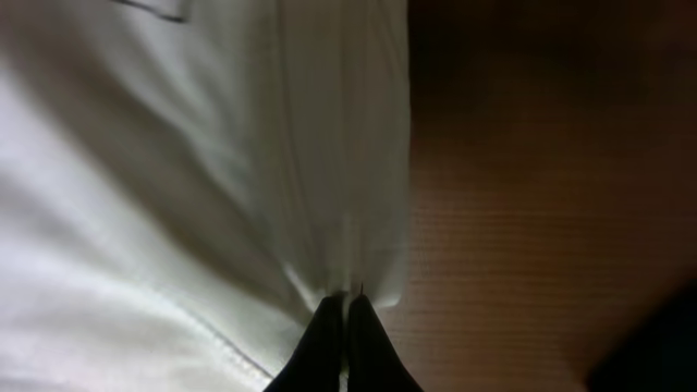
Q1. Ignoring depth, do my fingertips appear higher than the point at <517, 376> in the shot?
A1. yep

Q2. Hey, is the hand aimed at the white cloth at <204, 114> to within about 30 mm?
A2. nope

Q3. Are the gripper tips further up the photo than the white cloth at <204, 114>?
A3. nope

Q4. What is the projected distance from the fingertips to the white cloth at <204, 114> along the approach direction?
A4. 52 mm

